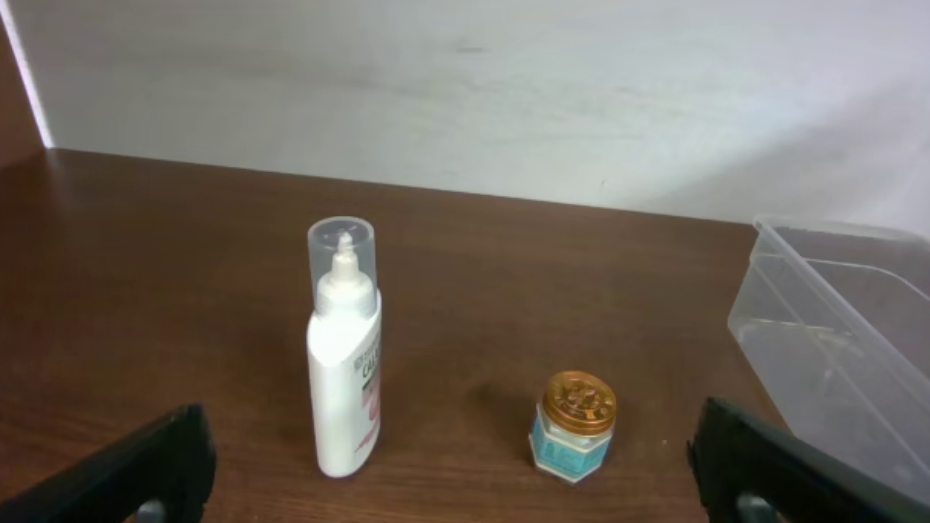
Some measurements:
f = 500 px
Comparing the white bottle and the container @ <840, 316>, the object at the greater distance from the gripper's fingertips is the container.
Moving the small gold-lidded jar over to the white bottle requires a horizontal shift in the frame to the left.
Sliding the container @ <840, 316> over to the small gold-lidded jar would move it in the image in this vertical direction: down.
